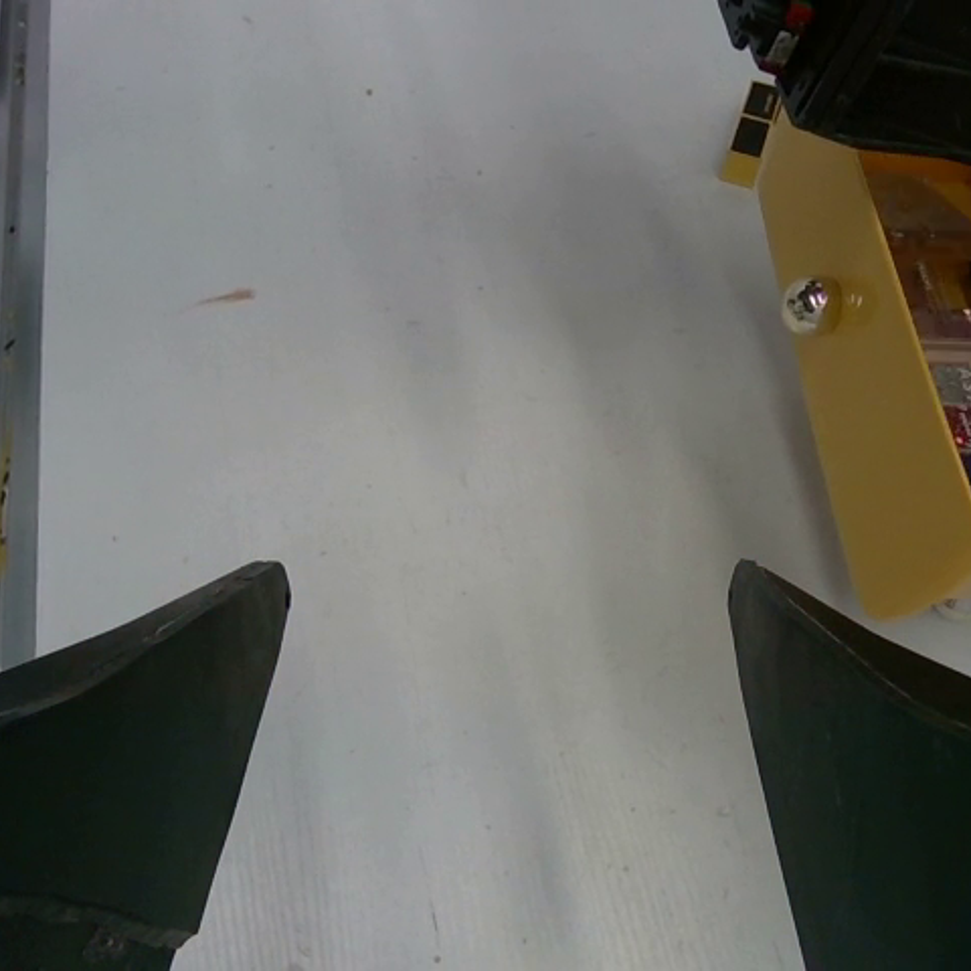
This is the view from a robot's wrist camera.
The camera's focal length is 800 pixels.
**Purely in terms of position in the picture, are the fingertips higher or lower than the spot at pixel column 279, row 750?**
The fingertips are higher in the picture.

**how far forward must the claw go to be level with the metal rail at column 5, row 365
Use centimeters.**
24.5cm.

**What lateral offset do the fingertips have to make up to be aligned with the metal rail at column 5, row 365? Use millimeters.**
Around 290mm left.

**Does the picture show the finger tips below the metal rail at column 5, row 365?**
Yes.

